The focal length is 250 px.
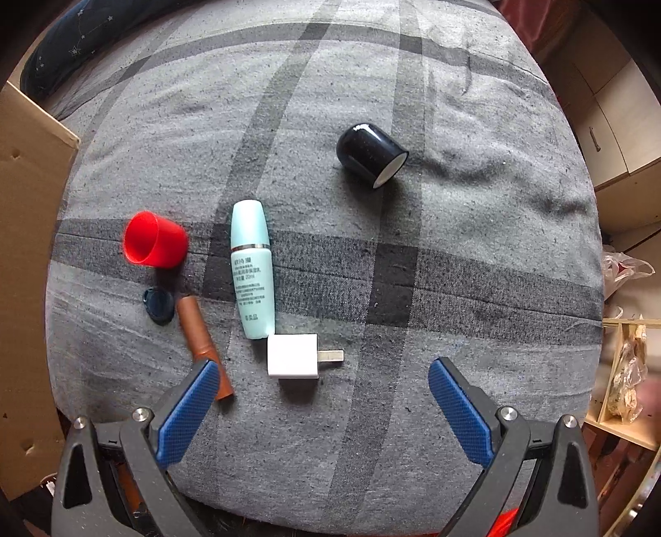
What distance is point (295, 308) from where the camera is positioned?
22.1cm

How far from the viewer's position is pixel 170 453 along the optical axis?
0.05 m

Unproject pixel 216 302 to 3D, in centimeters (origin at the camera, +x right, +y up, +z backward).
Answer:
(-11.0, -2.6, -22.7)

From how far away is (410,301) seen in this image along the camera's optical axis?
213mm

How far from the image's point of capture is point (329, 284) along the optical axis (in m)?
0.22

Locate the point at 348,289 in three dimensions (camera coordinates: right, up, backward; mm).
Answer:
(16, -11, -220)

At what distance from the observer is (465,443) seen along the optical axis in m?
0.07

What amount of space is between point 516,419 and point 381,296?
0.16 m

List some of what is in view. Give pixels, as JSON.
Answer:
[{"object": "white charger", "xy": [293, 356]}]

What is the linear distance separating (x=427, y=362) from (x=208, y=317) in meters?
0.21

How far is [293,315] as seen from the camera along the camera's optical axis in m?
0.22

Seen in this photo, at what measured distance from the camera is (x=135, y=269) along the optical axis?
0.791ft

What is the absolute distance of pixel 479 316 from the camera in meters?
0.20
